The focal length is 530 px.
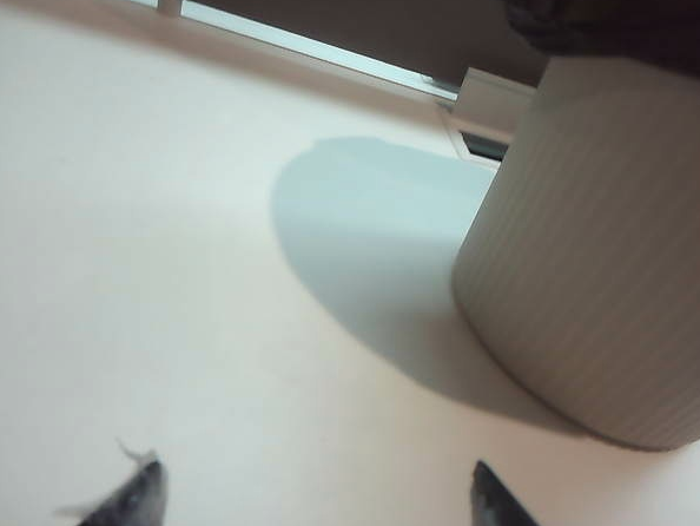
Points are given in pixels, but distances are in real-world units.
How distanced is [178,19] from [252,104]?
16.9 centimetres

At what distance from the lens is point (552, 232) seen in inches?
10.30

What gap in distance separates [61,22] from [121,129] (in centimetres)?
16.8

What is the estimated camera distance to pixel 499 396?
0.961 feet

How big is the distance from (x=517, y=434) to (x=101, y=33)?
1.508 feet

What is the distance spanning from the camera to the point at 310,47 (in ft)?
1.96

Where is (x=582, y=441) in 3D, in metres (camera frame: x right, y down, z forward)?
(0.126, 0.097, 0.287)

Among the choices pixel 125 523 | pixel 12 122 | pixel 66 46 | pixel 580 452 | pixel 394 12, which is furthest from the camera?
pixel 394 12

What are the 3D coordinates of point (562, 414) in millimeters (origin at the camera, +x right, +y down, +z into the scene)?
(118, 84, 294)

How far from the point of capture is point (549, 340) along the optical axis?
27.5 cm

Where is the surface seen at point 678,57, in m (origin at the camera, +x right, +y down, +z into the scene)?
(0.121, -0.076, 0.195)

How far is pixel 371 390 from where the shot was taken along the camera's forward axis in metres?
0.27

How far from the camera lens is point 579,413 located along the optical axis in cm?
28.7

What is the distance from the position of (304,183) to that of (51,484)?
0.837 ft

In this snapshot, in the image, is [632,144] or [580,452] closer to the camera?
[632,144]

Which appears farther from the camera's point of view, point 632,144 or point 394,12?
point 394,12

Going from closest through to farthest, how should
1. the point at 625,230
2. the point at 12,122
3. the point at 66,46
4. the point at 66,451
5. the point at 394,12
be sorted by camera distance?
1. the point at 66,451
2. the point at 625,230
3. the point at 12,122
4. the point at 66,46
5. the point at 394,12

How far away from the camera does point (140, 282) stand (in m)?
0.28

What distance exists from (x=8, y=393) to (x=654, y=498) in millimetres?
306

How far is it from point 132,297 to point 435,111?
1.433 feet

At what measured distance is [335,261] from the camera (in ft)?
1.11

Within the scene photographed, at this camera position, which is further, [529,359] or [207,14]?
[207,14]

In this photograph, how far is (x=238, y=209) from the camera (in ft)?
1.14
